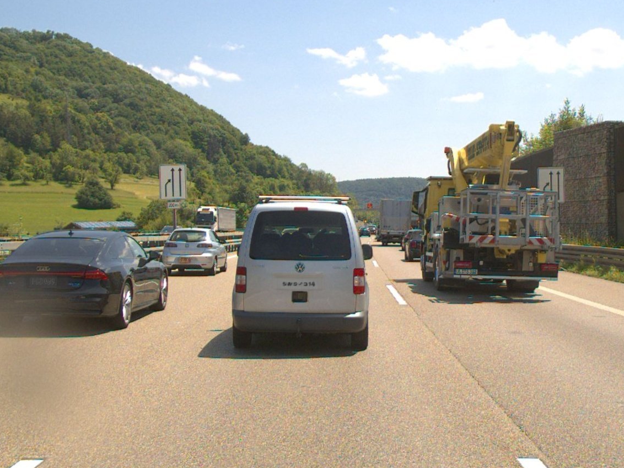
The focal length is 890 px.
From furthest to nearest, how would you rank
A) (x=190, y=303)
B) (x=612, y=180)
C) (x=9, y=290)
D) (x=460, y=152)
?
(x=612, y=180), (x=460, y=152), (x=190, y=303), (x=9, y=290)

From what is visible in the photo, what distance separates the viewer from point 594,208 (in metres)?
40.4

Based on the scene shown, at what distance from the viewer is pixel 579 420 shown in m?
7.12

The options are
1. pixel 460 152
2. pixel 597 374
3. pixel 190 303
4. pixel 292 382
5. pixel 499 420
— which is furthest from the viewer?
pixel 460 152

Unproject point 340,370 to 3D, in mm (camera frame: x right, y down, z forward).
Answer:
(336, 1492, 10258)

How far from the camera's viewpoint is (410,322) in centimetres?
1465

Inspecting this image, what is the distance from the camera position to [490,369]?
9710mm

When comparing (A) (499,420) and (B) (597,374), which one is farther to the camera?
(B) (597,374)

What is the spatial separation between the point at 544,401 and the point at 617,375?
177 centimetres

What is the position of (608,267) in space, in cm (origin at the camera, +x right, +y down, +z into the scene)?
(966, 105, 2861)

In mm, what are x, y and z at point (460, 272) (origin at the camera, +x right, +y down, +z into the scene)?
(3233, 785, 19222)

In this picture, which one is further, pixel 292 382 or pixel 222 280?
pixel 222 280

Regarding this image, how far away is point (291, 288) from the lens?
1056cm

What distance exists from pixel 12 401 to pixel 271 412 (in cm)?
236

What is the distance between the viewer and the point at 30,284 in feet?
40.3

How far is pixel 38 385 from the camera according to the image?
882 centimetres

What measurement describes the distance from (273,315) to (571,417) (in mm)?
4253

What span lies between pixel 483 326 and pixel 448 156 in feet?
41.1

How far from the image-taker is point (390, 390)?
841 cm

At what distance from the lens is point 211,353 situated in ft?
35.9

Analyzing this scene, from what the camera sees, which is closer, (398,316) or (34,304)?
(34,304)

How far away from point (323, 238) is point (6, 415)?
14.9 feet

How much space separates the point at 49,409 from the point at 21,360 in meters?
3.12
